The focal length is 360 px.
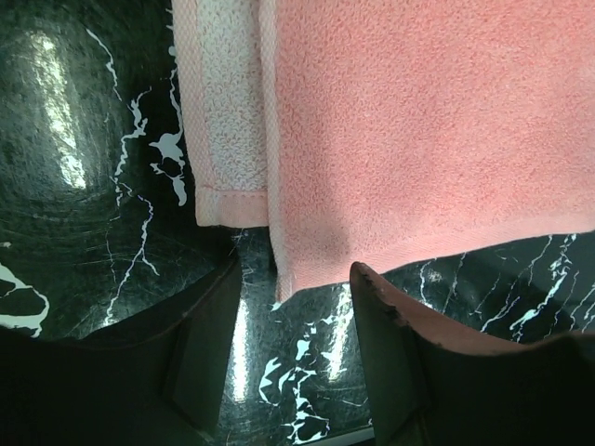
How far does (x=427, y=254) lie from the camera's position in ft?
0.583

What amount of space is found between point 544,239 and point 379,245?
4.54 inches

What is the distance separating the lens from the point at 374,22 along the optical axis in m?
0.118

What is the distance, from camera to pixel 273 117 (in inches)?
4.79

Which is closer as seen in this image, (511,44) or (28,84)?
(28,84)

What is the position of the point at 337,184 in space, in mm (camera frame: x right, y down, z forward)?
(15, -16, 141)

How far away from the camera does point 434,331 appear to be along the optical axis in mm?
80

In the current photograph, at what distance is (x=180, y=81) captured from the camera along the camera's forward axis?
4.39 inches

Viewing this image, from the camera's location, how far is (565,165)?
0.167 m

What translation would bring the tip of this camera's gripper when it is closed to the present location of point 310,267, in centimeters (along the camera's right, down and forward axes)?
(0.7, -0.2, 0.8)

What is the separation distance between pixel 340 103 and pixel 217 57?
4.4cm

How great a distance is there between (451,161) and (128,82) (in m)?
0.123

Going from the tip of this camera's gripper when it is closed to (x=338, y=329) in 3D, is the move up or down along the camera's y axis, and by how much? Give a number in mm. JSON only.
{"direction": "down", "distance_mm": 35}

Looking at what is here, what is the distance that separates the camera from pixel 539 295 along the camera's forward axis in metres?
0.234

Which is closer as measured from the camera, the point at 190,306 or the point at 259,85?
the point at 190,306

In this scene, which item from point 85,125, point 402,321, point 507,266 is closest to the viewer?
point 402,321

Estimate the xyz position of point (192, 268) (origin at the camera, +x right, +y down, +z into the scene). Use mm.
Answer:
(-43, 17, 146)

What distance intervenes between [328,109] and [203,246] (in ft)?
0.232

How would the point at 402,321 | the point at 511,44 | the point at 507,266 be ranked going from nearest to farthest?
the point at 402,321, the point at 511,44, the point at 507,266

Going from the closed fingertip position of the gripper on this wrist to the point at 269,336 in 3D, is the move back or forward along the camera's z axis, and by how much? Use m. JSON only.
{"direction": "forward", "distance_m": 0.029}

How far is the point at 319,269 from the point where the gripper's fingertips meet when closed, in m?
0.015

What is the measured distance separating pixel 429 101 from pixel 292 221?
0.228ft

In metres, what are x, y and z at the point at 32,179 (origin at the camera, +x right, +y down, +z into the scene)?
(-0.085, -0.015, 0.114)

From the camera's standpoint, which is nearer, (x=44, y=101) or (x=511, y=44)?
(x=44, y=101)

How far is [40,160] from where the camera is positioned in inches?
4.39

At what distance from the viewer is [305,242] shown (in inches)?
5.87

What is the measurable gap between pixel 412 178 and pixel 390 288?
57 mm
